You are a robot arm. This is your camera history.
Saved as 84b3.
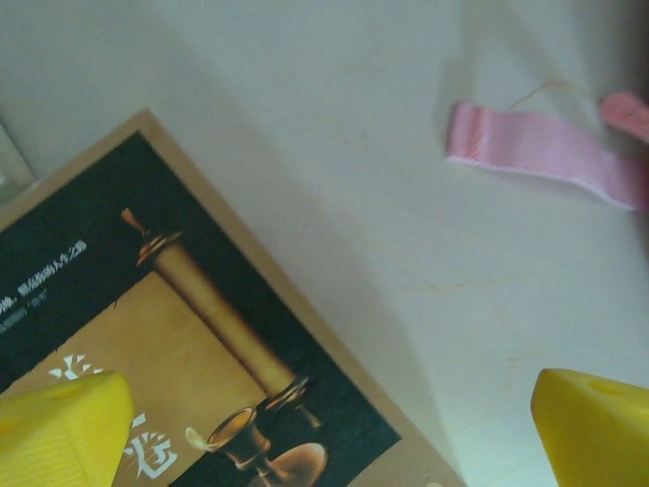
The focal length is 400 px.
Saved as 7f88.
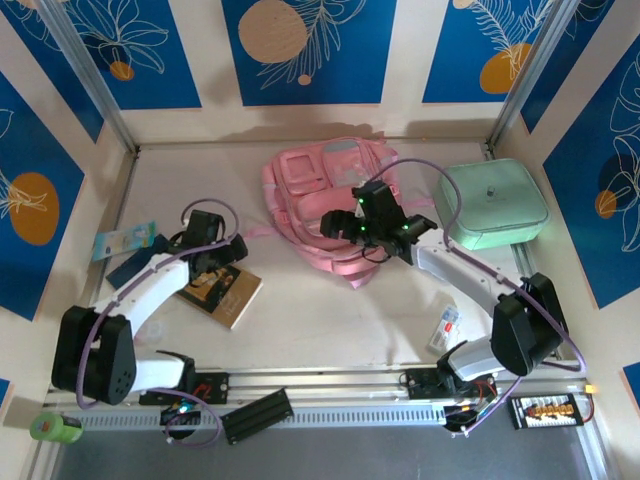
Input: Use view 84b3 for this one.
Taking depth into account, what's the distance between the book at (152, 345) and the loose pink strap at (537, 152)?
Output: I'd say 0.177 m.
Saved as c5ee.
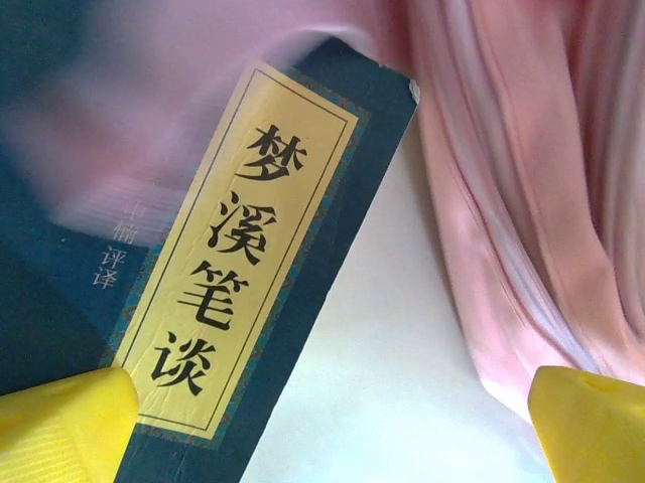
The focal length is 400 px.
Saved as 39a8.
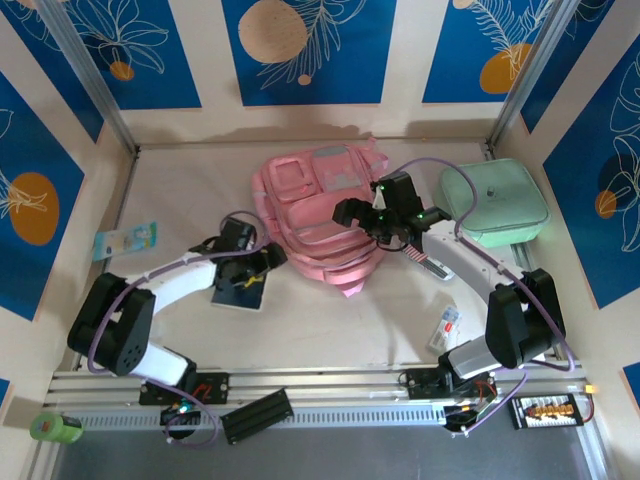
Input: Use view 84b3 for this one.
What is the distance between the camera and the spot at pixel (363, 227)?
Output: About 0.163 m from the camera.
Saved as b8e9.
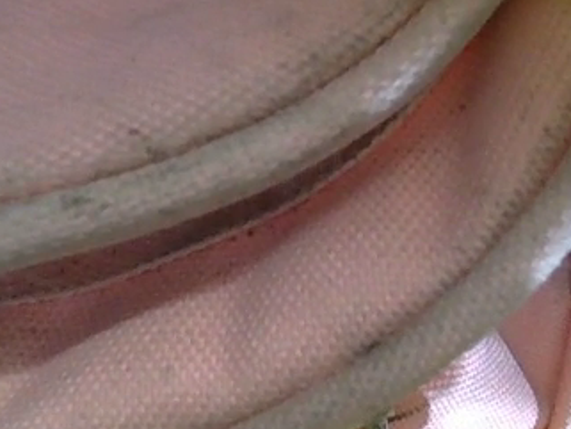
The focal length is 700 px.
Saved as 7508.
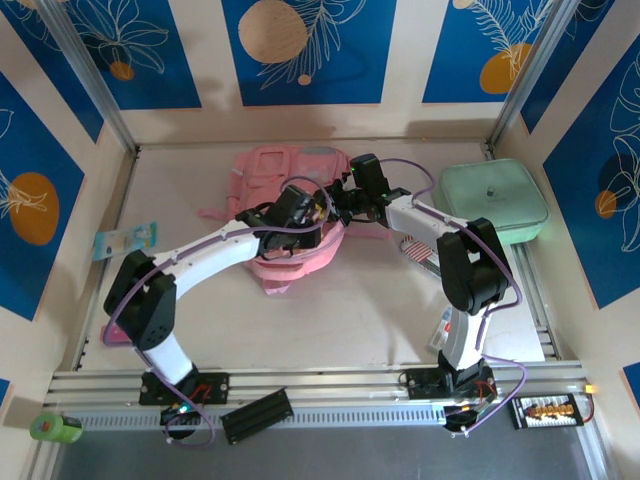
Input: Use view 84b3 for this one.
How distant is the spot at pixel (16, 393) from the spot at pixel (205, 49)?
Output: Close to 0.134 m.
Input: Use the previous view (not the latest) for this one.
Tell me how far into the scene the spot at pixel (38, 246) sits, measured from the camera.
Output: About 0.067 m.
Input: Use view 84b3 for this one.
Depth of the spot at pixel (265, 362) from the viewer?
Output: 0.136 m from the camera.
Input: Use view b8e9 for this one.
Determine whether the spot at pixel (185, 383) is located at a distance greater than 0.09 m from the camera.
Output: no
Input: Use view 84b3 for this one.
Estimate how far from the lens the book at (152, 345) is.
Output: Looks like 0.130 m.
